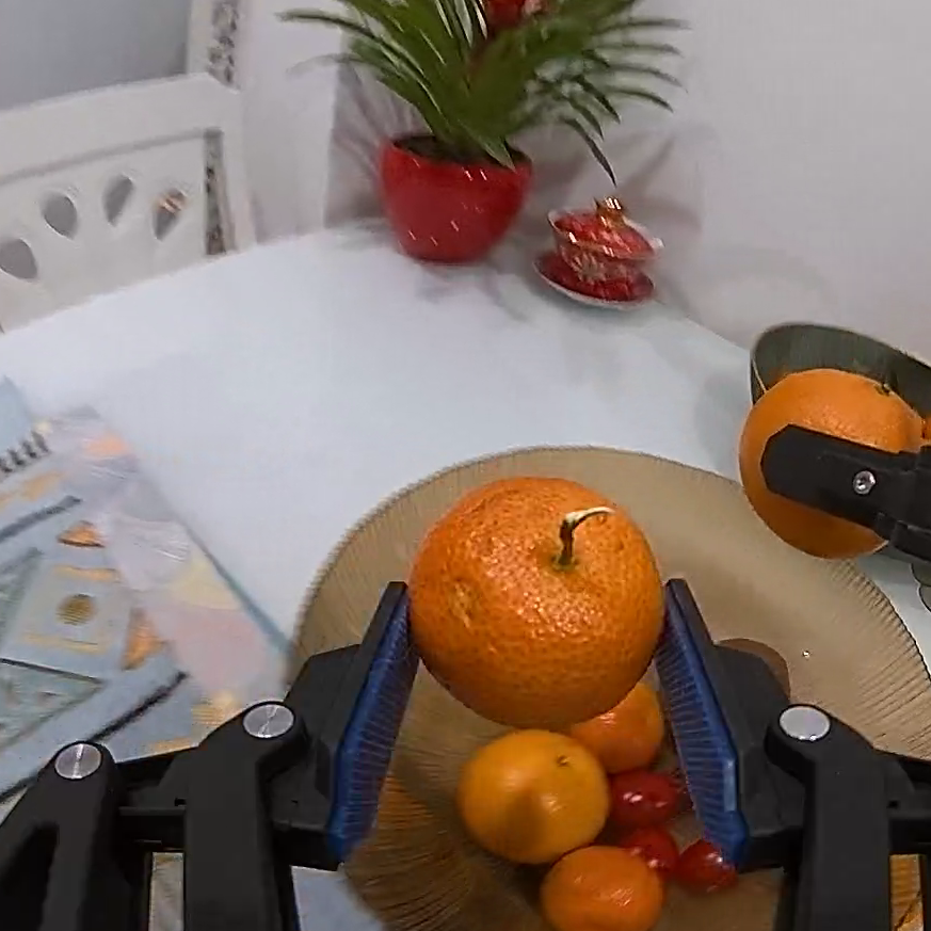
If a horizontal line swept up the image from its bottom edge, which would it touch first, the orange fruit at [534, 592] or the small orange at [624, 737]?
the small orange
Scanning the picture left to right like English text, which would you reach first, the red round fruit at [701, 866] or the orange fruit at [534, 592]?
the orange fruit
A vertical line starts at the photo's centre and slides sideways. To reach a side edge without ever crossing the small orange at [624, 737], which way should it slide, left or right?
left
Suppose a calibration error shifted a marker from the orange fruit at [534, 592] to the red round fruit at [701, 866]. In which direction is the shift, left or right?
right
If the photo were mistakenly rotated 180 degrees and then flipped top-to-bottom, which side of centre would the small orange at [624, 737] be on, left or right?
left
